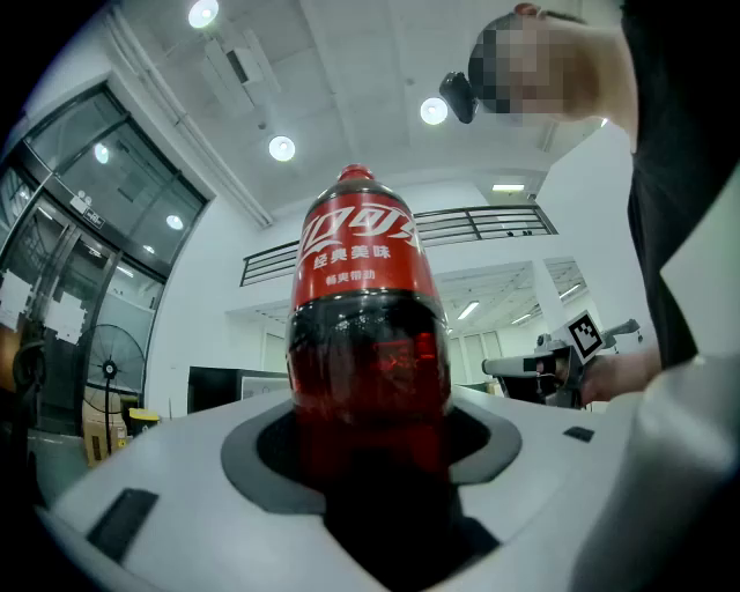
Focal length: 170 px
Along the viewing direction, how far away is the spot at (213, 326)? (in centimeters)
Close to 285.8 centimeters.
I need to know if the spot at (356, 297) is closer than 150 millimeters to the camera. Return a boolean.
true
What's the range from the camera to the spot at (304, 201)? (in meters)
It's roughly 4.328 meters from the lens.
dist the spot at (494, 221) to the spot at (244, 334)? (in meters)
Roughly 6.195 meters in a straight line.
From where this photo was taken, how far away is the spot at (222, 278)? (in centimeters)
The camera is 320.3 centimeters from the spot at (222, 278).
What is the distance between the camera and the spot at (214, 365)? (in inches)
Roughly 107.1 inches.
